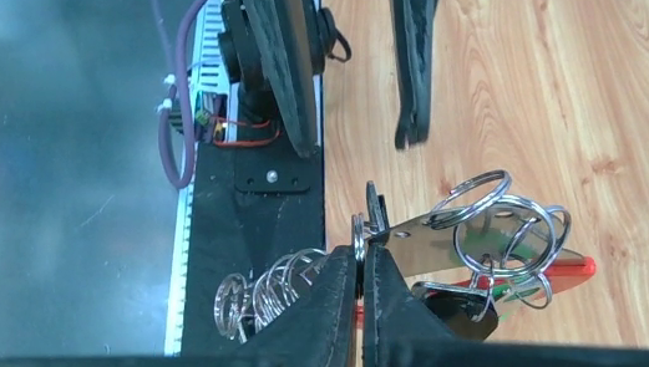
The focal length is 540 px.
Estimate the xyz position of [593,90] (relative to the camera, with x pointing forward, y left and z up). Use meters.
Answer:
(0.557, -0.290, 0.101)

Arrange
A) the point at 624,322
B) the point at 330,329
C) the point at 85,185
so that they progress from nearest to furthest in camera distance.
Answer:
the point at 330,329
the point at 624,322
the point at 85,185

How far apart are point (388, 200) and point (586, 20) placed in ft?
1.088

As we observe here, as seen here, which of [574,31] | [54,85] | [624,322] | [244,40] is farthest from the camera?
[574,31]

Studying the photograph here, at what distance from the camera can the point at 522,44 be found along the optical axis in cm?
58.1

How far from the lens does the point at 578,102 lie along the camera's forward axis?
21.67 inches

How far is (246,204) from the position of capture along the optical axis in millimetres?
489

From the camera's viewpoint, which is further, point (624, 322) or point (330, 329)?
point (624, 322)

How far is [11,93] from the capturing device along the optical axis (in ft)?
1.760

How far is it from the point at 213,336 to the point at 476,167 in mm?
287

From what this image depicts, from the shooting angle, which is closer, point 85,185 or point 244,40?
point 244,40

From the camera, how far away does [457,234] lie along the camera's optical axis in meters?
0.137

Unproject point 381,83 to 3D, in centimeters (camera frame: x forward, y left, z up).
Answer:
(55.3, -6.0, 10.3)

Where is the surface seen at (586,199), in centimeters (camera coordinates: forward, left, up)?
(50.3, -25.5, -1.6)

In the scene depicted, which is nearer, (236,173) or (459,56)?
(236,173)

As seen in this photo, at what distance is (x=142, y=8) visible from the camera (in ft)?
1.924

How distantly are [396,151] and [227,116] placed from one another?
6.64 inches

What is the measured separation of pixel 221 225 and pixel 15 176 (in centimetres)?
19.4

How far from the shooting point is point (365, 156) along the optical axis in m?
0.518

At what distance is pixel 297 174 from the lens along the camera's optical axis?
1.635ft

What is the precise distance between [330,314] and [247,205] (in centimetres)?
40.0

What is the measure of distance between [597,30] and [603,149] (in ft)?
0.518

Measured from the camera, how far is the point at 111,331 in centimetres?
44.2
